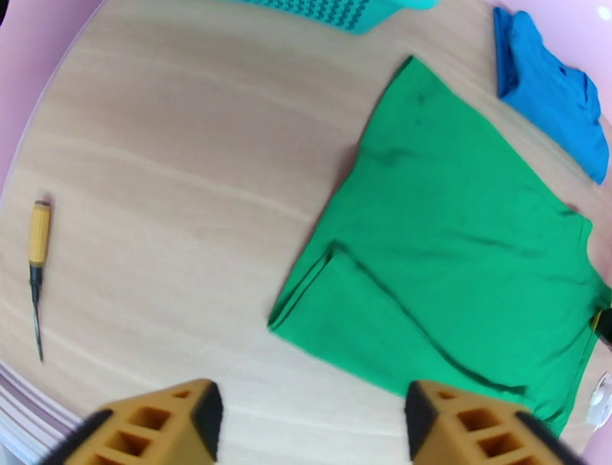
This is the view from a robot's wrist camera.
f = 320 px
Tell the distance of the fingers tips to the green cloth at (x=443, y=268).
233 mm
How much do the fingers need to go left or right to get in line with the yellow-handled screwdriver?
246 mm left
Is it an upward or downward move in the gripper's image to point at the teal basket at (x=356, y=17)?
up
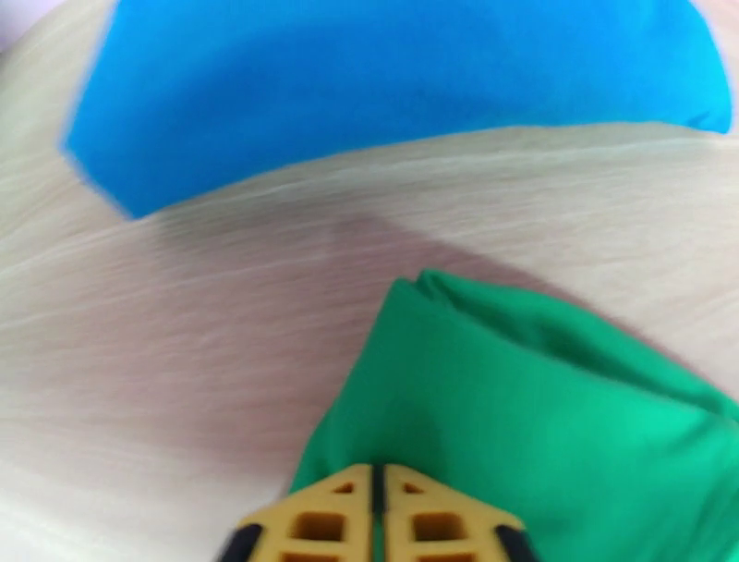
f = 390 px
Tell the distance of the fingers tips to the green garment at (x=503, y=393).
42 mm
